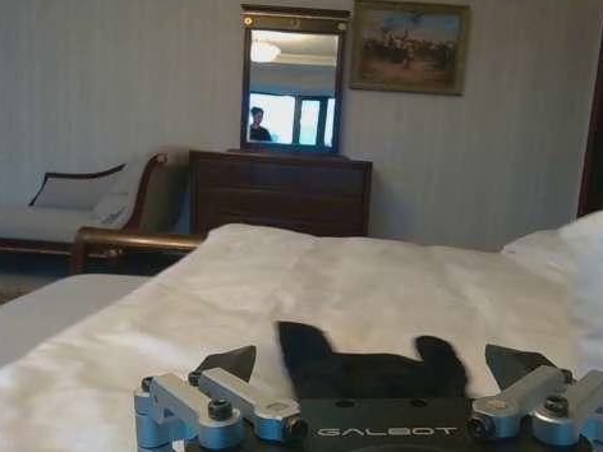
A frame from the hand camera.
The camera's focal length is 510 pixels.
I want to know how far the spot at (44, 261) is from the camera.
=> The spot at (44, 261) has a depth from the camera of 3.70 m.
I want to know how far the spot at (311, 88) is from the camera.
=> The spot at (311, 88) has a depth from the camera of 3.58 m.
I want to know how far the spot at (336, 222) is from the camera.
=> The spot at (336, 222) has a depth from the camera of 3.23 m.
